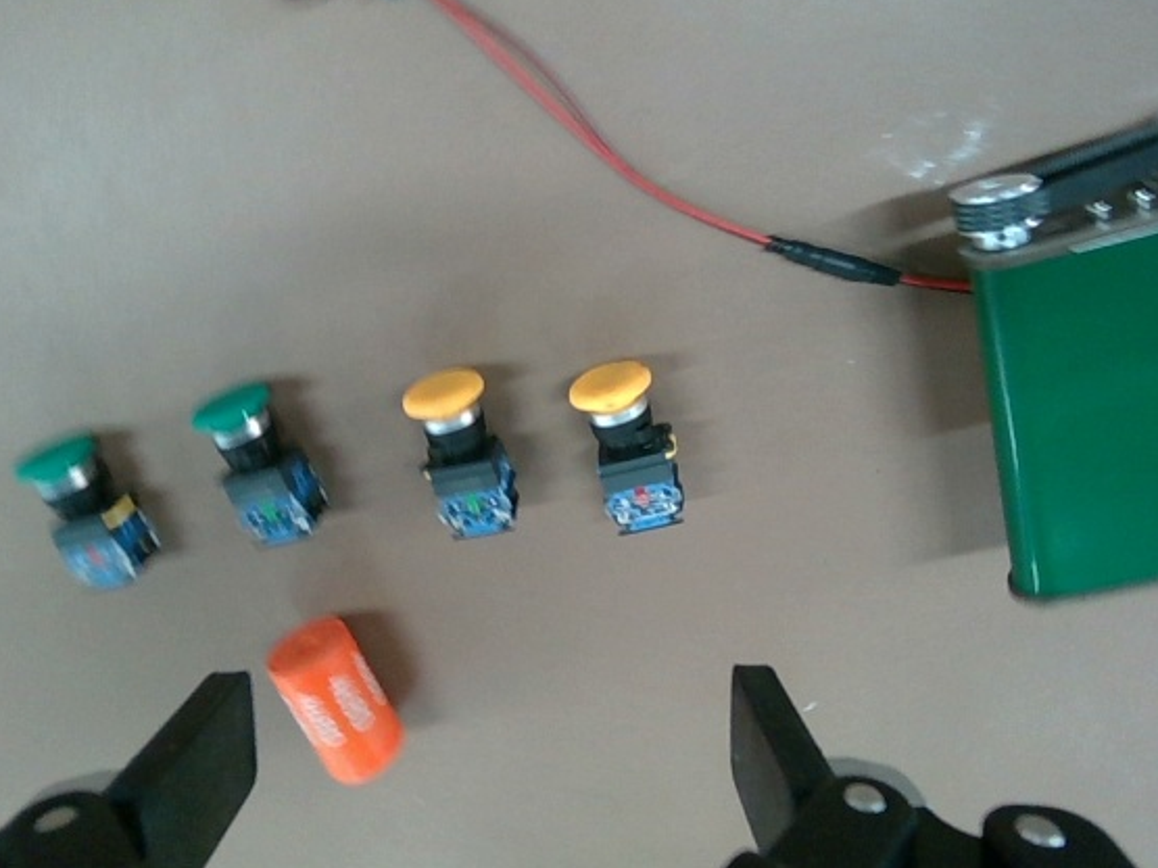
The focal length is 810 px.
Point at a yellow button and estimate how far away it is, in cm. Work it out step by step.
Pixel: (447, 393)
Opposite edges: (405, 394), (480, 394)
Apparent size = 480 − 405 = 75 px
True size ≈ 3.7 cm
Distance = focal length × true size / apparent size = 810 × 3.7 / 75 = 40.0 cm
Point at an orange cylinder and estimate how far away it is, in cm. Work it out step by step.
Pixel: (322, 674)
Opposite edges: (297, 630), (377, 774)
Apparent size = √((377 − 297)² + (774 − 630)²) = 165 px
True size ≈ 9.1 cm
Distance = focal length × true size / apparent size = 810 × 9.1 / 165 = 44.7 cm
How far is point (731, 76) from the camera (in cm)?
33.5
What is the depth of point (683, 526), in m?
0.42
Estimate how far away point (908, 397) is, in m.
0.38
